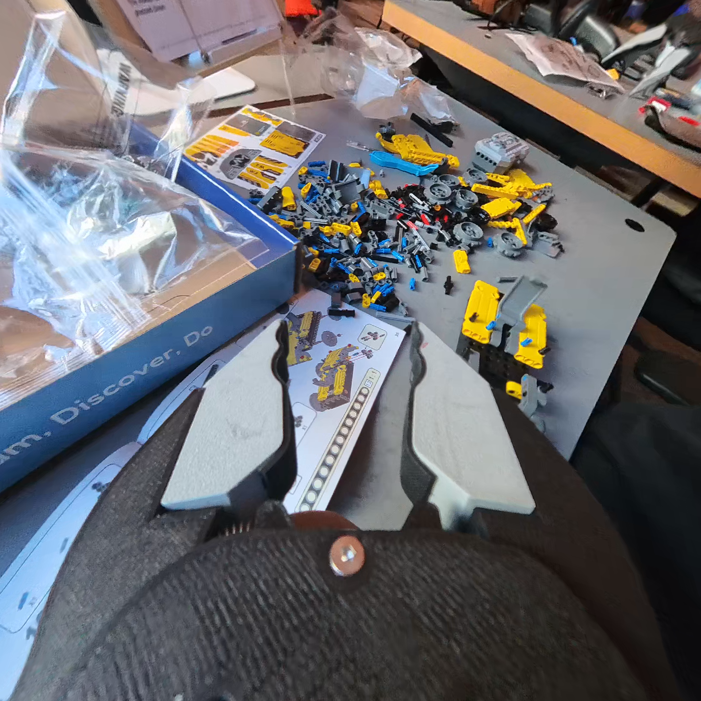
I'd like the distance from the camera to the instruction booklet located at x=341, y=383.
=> Its depth is about 23.6 cm.
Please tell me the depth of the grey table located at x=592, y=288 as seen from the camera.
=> The depth is 37.6 cm.
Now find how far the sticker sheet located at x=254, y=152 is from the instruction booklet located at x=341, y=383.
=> Estimated: 34.3 cm.
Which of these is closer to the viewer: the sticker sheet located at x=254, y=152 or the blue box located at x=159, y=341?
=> The blue box sits closer.
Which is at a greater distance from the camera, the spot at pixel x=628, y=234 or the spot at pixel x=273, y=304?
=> Looks like the spot at pixel x=628, y=234.
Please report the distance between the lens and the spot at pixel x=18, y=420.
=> 13.5 cm from the camera.
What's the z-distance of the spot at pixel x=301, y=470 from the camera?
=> I'd say 18.9 cm.
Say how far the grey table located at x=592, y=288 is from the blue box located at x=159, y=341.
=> roughly 47.3 cm
